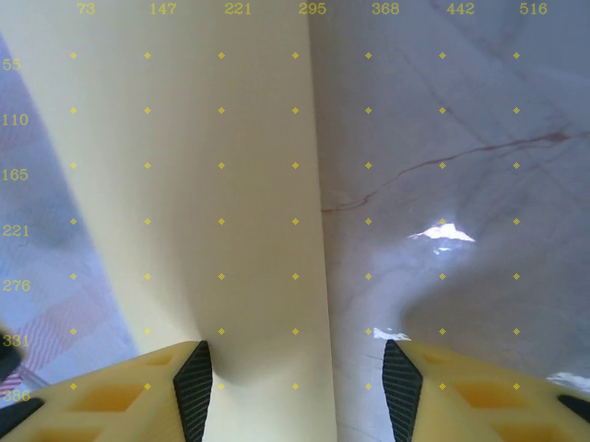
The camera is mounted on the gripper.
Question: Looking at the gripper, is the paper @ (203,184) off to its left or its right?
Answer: Left.

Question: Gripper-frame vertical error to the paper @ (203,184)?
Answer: Up 3.7 cm.

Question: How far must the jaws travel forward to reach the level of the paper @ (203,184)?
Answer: 2.8 cm.

